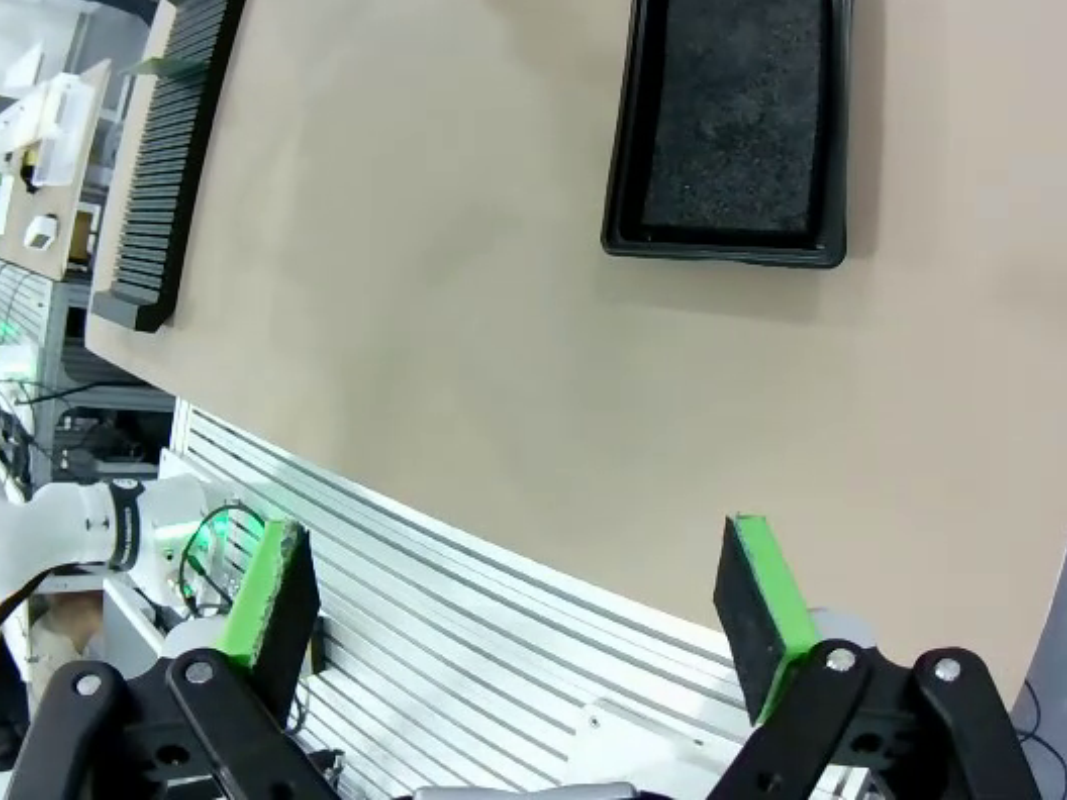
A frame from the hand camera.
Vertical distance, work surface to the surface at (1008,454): 0.0 inches
